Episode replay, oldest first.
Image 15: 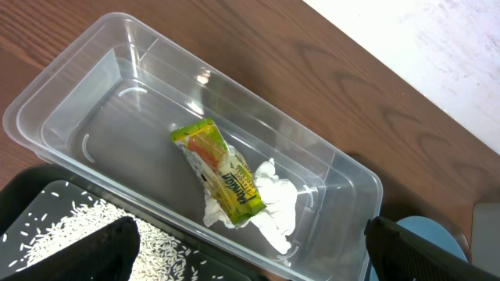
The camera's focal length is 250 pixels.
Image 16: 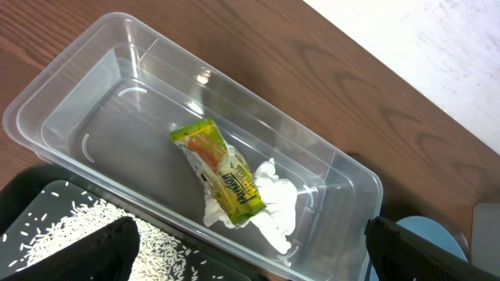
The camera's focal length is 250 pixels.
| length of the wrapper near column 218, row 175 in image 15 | 0.128 meters |
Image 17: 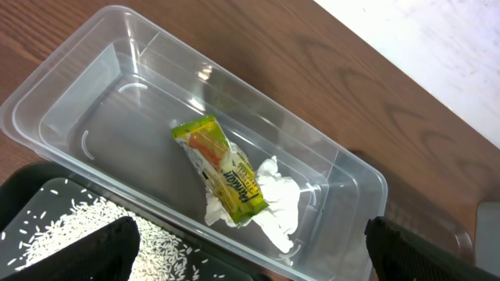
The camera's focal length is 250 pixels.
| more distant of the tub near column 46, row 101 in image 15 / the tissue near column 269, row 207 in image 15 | the tissue |
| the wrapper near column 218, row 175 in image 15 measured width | 0.056 meters |
